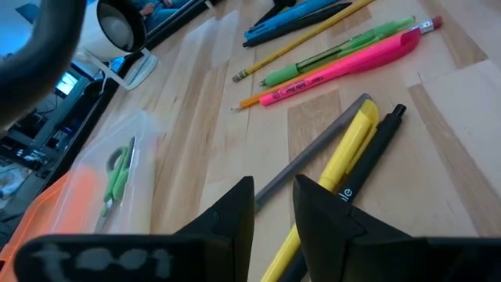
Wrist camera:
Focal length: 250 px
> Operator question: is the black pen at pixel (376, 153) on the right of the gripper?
yes
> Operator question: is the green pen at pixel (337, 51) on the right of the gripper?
yes
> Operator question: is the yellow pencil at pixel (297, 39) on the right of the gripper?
yes
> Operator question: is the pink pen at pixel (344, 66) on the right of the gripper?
yes
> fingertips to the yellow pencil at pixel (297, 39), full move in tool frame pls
right 0.039 m, then up 0.068 m, then forward 0.201 m
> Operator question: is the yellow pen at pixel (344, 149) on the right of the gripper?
yes
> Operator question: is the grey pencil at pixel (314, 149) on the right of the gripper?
yes
